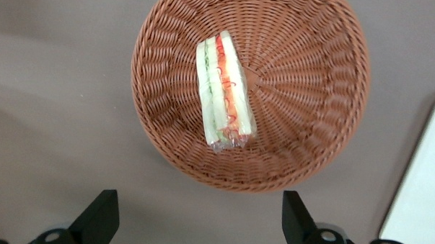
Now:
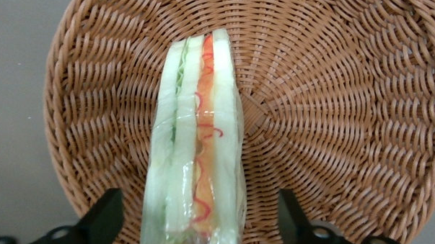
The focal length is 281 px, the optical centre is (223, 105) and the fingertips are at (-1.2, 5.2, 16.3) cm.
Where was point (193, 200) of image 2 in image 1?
[227, 115]
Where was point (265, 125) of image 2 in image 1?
[260, 83]
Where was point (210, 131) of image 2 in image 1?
[229, 84]
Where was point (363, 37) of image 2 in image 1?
[309, 19]
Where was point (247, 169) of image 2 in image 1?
[254, 112]
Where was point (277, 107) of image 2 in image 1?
[265, 71]
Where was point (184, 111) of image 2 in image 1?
[213, 77]
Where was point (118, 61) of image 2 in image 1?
[166, 61]
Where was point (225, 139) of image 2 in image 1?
[237, 86]
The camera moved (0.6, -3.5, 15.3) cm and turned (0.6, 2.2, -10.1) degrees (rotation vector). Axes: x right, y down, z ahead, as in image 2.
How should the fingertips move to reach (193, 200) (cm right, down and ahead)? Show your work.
In image 1: (227, 115)
Lens distortion: small
Corrected for the turn = (227, 115) rotated by (-0.6, -2.2, 10.1) degrees = (214, 118)
Parallax in y = 118 − 200 = -82 px
Pixels from centre = 118 − 105 = 13 px
Depth = (focal length × move down − pixels from centre × move ahead) / parallax = (281 × (-3.5) − 13 × 15.3) / (-82) = (-983.5 − 198.9) / (-82) = -1182.4 / (-82) = 14.4 cm
Right of the camera = (x − centre x) × depth / focal length = (193 − 223) × 14.4 / 281 = -1.5 cm
Down from the camera = (y − centre y) × depth / focal length = (200 − 105) × 14.4 / 281 = 4.9 cm
Offset = (right, down, depth) − fingertips = (-1.5, 4.9, 14.4) − (-1.2, 5.2, 16.3) = (-0.3, -0.3, -1.9) cm
Is that point where the fingertips would close? yes
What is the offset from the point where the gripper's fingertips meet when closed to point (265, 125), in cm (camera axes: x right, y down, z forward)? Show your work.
In image 1: (260, 83)
Lens distortion: small
Corrected for the turn = (260, 83) rotated by (-0.6, -2.2, 10.1) degrees = (252, 92)
Parallax in y = 92 − 125 = -33 px
Pixels from centre = 92 − 105 = -13 px
Depth = (focal length × move down − pixels from centre × move ahead) / parallax = (281 × (-3.5) − (-13) × 15.3) / (-33) = (-983.5 − (-198.9)) / (-33) = -784.6 / (-33) = 23.8 cm
Right of the camera = (x − centre x) × depth / focal length = (265 − 223) × 23.8 / 281 = 3.6 cm
Down from the camera = (y − centre y) × depth / focal length = (125 − 105) × 23.8 / 281 = 1.7 cm
Offset = (right, down, depth) − fingertips = (3.6, 1.7, 23.8) − (-1.2, 5.2, 16.3) = (4.8, -3.5, 7.5) cm
Is that point where the fingertips would close? no
